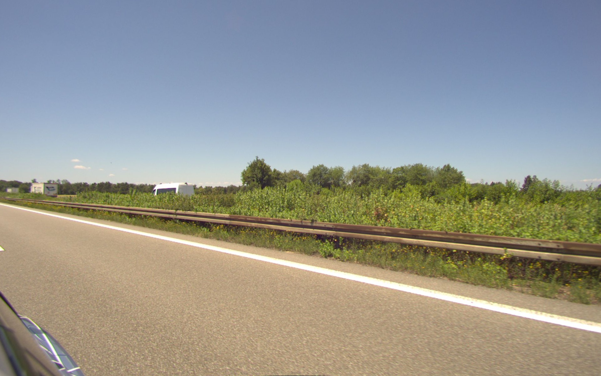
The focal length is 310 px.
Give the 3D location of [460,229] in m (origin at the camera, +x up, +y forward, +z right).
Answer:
(-0.76, 5.75, 3.03)

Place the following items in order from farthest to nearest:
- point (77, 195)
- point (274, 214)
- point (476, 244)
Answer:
point (77, 195) → point (274, 214) → point (476, 244)

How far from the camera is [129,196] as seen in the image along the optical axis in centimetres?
1829

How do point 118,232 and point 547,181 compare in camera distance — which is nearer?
point 118,232

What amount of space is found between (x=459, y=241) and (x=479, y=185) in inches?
1170

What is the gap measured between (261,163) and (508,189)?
45.6 metres

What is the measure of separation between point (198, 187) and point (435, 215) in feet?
79.7

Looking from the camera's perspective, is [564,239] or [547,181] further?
[547,181]

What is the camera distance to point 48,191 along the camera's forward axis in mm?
68493

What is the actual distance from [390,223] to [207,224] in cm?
739

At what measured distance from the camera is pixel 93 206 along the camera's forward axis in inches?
733

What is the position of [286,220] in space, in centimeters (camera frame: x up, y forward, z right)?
(-86, 813, -23)

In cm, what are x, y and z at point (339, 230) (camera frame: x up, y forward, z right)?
(-96, 713, 100)

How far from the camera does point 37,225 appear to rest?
1445 cm

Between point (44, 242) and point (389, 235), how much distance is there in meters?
9.75

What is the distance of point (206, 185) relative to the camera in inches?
1140

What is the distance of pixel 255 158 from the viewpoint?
6529cm

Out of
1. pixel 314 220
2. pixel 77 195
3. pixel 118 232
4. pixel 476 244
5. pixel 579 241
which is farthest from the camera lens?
pixel 77 195

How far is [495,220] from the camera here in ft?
20.0

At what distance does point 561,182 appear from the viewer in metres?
26.7

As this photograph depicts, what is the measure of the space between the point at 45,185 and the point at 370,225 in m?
83.2

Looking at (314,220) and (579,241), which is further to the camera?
(314,220)

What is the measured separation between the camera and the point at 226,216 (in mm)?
9817
